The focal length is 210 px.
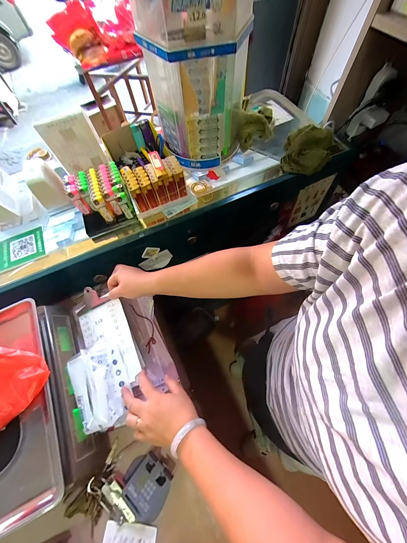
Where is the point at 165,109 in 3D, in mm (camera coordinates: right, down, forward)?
(-85, -358, 470)

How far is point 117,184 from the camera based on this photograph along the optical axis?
454 millimetres

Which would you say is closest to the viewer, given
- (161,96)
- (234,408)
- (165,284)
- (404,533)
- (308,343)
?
(404,533)

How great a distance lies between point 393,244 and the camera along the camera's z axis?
17.7cm

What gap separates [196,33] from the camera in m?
0.343

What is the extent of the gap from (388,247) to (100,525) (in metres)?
0.594

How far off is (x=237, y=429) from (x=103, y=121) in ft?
9.017

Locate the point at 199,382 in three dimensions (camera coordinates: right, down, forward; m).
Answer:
(-0.023, 0.611, 1.173)

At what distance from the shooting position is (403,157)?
76.3 centimetres

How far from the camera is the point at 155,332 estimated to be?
0.493 m

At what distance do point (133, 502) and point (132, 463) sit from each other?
5.1 cm

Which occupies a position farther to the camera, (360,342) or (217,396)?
(217,396)

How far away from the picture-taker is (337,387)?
20.9 cm

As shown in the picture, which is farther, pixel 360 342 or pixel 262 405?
pixel 262 405

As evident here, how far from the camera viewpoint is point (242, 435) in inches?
44.15

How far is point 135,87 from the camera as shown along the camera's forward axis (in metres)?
2.065

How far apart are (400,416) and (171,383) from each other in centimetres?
31.4

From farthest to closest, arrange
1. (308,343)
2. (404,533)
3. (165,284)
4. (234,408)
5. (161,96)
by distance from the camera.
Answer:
(234,408) → (161,96) → (165,284) → (308,343) → (404,533)

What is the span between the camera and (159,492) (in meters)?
0.363

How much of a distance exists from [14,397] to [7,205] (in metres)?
0.392

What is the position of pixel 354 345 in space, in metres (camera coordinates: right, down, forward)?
(0.142, 0.070, 0.201)

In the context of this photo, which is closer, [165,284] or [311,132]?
[165,284]

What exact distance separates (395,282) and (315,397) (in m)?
0.139
